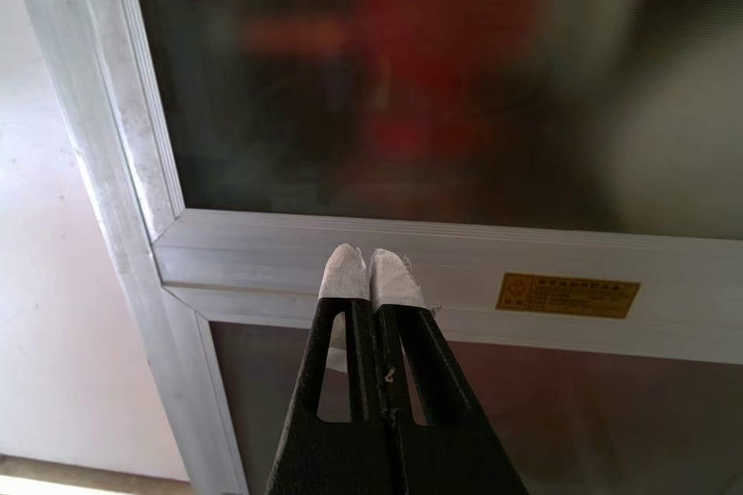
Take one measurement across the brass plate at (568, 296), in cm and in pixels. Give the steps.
Physical span ≈ 8.5 cm
Endpoints: (500, 291), (633, 301)
Span in the image = √((633 − 500)² + (301 − 291)²) = 133 px
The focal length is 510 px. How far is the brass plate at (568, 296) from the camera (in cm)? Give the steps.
Depth = focal length × physical span ÷ span in the image = 510 × 8.5 ÷ 133 = 32.6 cm
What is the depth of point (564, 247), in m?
0.322
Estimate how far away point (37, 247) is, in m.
0.704
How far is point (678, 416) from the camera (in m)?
0.400
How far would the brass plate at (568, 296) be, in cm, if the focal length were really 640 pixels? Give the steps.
Depth = focal length × physical span ÷ span in the image = 640 × 8.5 ÷ 133 = 40.9 cm
